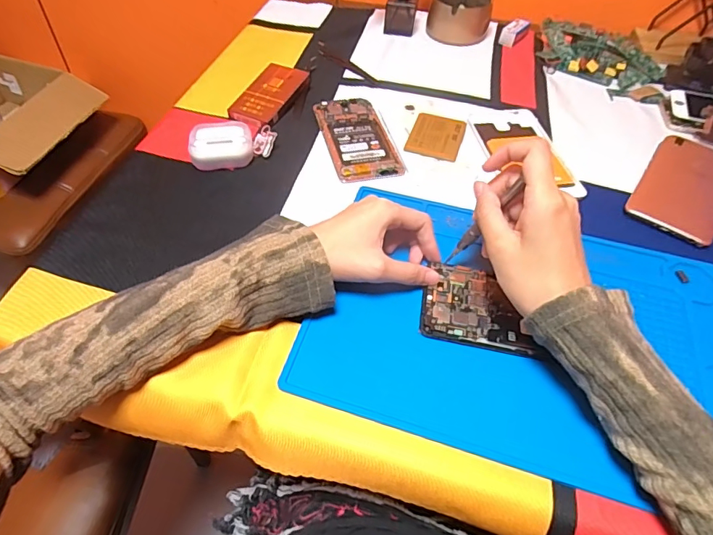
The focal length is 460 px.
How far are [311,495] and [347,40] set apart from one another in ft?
1.913

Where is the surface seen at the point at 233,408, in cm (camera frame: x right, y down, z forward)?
(-8.6, 9.8, 31.6)

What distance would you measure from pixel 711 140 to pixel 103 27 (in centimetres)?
116.5

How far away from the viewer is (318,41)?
0.655m

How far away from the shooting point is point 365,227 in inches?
14.28

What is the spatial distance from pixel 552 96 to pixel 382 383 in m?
0.449

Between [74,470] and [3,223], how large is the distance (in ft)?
1.759

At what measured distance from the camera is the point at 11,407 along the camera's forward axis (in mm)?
264

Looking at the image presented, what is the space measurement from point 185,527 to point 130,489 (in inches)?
18.27

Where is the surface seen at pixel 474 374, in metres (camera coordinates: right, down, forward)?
(0.088, 0.080, 0.358)

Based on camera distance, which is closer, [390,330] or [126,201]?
[390,330]

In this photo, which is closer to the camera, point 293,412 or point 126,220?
point 293,412

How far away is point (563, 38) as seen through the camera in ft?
2.172

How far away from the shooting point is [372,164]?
1.599ft

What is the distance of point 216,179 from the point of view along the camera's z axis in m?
0.468

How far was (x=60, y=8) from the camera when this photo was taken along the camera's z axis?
946 mm

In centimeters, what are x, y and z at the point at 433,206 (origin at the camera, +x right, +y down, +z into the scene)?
(7.3, -5.8, 45.4)

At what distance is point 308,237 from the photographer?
35.1 cm

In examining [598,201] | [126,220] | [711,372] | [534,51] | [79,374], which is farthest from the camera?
[534,51]

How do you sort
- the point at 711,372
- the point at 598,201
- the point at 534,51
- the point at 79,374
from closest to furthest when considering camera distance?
the point at 79,374 → the point at 711,372 → the point at 598,201 → the point at 534,51

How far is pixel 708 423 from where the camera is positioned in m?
0.277

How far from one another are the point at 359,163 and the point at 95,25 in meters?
0.913

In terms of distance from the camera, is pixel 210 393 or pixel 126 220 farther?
pixel 126 220
